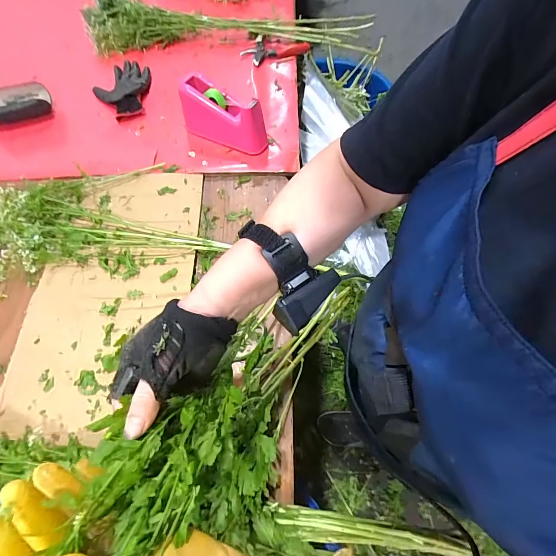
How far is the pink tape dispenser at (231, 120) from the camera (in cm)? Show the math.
Edge pixels: (180, 98), (267, 135)
Real size ≈ 20.7 cm
Size in pixels = √((267 - 180)² + (135 - 98)²) = 95 px
Focal length ≈ 320 px
Distance = focal length × real size / size in pixels = 320 × 20.7 / 95 = 69.7 cm
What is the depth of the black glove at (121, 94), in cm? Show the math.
Edge pixels: (109, 105), (148, 67)
Real size ≈ 13.8 cm
Size in pixels = √((148 - 109)² + (105 - 67)²) = 54 px
Distance = focal length × real size / size in pixels = 320 × 13.8 / 54 = 81.8 cm
